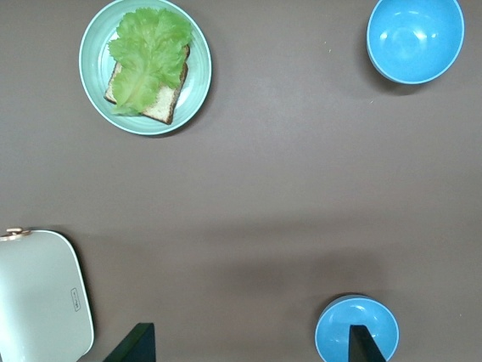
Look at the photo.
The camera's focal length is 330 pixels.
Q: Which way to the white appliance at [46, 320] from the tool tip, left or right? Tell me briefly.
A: Hmm, left.
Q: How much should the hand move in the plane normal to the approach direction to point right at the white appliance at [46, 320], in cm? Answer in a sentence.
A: It's 31.1 cm to the left and 12.2 cm down in the gripper's frame.
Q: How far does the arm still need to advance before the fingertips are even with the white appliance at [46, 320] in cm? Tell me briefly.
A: It's 28.4 cm.
